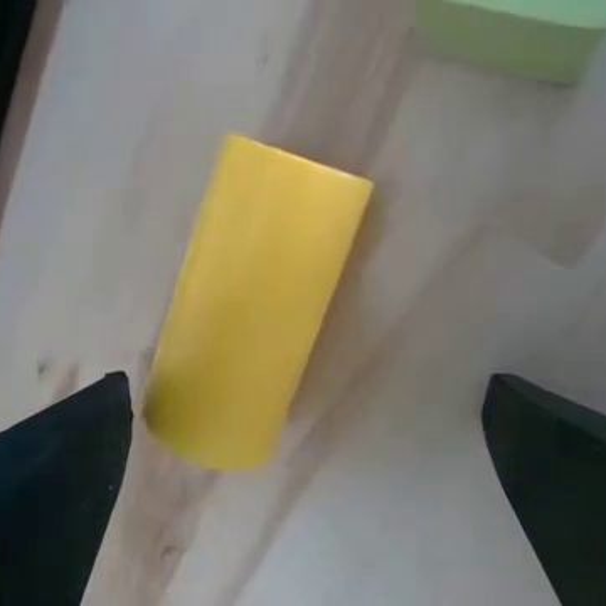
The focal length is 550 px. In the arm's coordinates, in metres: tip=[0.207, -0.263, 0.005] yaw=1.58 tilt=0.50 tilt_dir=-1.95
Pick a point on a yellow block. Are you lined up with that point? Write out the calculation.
Yellow block: pixel (258, 300)
Spot straight below the gripper: (334, 381)
Gap right in the picture ≈ -0.006 m
Gap up in the picture ≈ 0.022 m
Picture right, in the arm's axes = (cos(yaw), sin(yaw)) = (cos(1.58), sin(1.58)) = (-0.009, 1.000)
Picture up, in the arm's axes = (-sin(yaw), cos(yaw)) = (-1.000, -0.009)
Move = gap right × picture right + gap up × picture up = -0.006 × (-0.009, 1.000) + 0.022 × (-1.000, -0.009) = (-0.022, -0.006) m
Goal = tip + move = (0.207, -0.263) + (-0.022, -0.006) = (0.185, -0.269) m
Length of the move = √((-0.022)² + (-0.006)²) = 0.023 m
Lined up (within 0.02 m)? 0.023 ≥ 0.02, so no
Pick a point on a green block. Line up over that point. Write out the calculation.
Green block: pixel (522, 32)
Spot straight below the gripper: (334, 381)
Gap right in the picture ≈ 0.034 m
Gap up in the picture ≈ 0.063 m
Picture right, in the arm's axes = (cos(yaw), sin(yaw)) = (cos(1.58), sin(1.58)) = (-0.009, 1.000)
Picture up, in the arm's axes = (-sin(yaw), cos(yaw)) = (-1.000, -0.009)
Move = gap right × picture right + gap up × picture up = 0.034 × (-0.009, 1.000) + 0.063 × (-1.000, -0.009) = (-0.063, 0.033) m
Goal = tip + move = (0.207, -0.263) + (-0.063, 0.033) = (0.144, -0.230) m
Length of the move = √((-0.063)² + 0.033²) = 0.071 m
Lined up already (within 0.02 m)? 0.071 ≥ 0.02, so no
